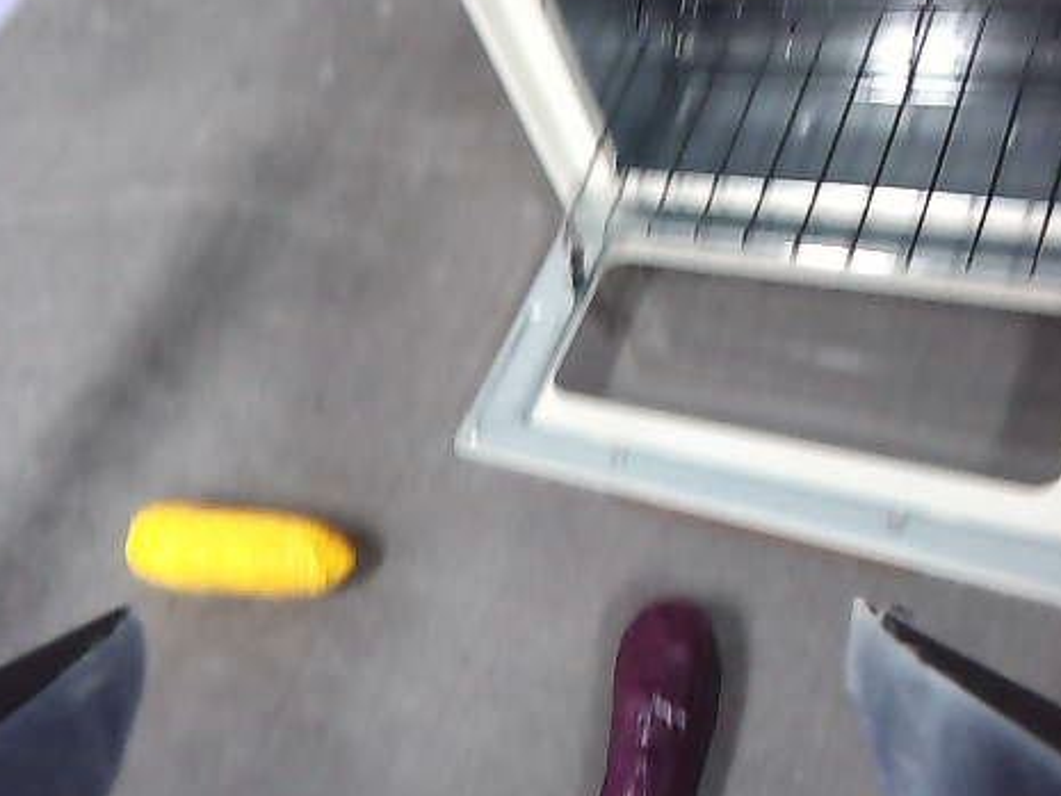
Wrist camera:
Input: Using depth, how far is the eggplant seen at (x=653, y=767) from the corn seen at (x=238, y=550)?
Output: Roughly 23.1 cm in a straight line.
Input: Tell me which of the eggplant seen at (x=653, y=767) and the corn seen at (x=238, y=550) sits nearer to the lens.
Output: Pretty sure it's the eggplant.
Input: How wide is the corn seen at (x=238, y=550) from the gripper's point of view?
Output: Maybe 4.5 cm.
